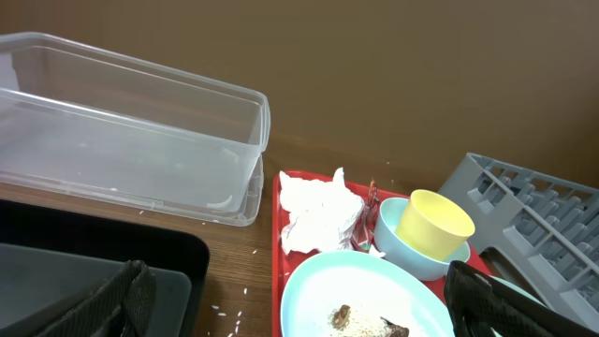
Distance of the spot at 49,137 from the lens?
29.0 cm
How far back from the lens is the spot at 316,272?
31.6 cm
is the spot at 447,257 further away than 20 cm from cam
yep
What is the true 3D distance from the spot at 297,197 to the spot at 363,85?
29.2 cm
